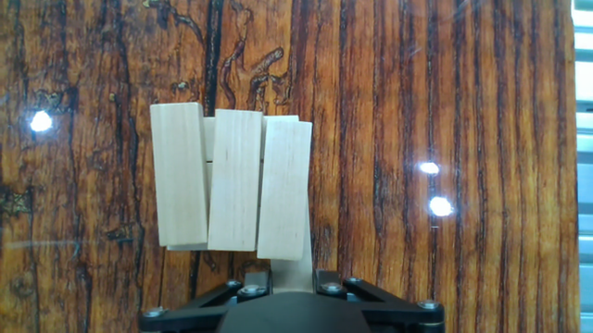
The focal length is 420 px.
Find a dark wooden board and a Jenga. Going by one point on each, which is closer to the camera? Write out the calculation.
Dark wooden board: at (445, 110), depth ≈ 32.2 cm
Jenga: at (232, 180), depth ≈ 22.4 cm
Compare the depths: 22.4 < 32.2
Closer: Jenga
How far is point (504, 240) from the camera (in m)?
0.324
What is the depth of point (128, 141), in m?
0.309
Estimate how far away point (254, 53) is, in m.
0.314
